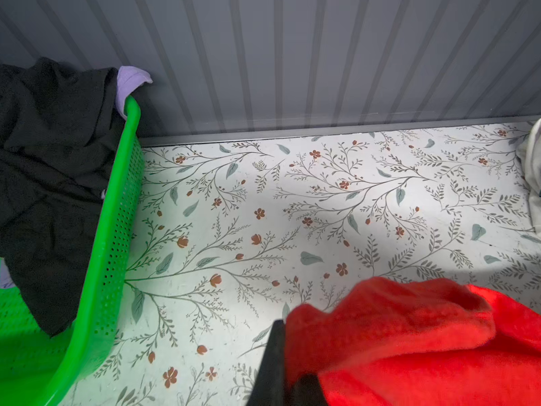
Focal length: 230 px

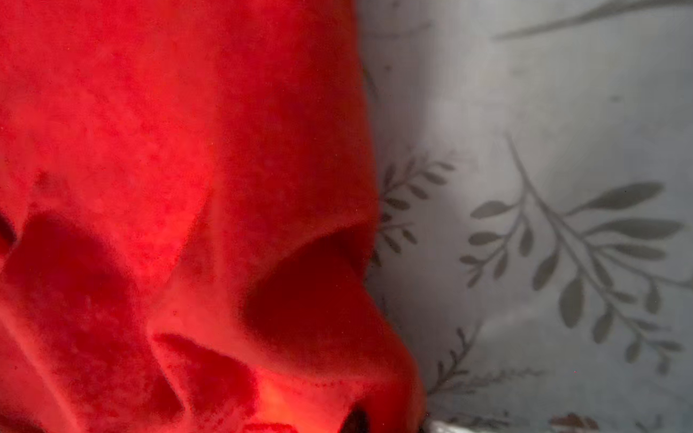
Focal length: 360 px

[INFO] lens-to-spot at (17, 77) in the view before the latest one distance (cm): 28
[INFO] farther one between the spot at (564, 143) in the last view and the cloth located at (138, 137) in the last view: cloth located at (138, 137) in the last view
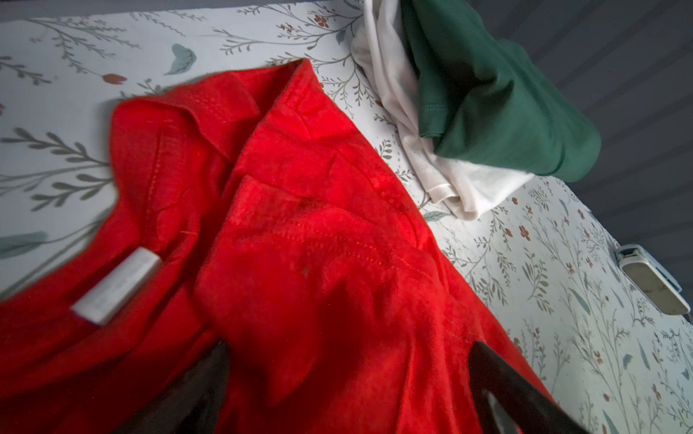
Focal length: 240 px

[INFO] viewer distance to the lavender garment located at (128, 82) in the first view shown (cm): 32
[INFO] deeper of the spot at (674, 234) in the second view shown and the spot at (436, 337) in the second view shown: spot at (436, 337) in the second view shown
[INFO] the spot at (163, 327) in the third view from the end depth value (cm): 29
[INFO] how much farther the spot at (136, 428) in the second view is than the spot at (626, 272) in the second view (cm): 3
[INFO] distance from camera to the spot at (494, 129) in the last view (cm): 17
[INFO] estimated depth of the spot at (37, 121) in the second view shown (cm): 10
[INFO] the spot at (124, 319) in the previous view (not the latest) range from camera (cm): 10
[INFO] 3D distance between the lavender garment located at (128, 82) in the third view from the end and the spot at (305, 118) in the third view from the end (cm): 29
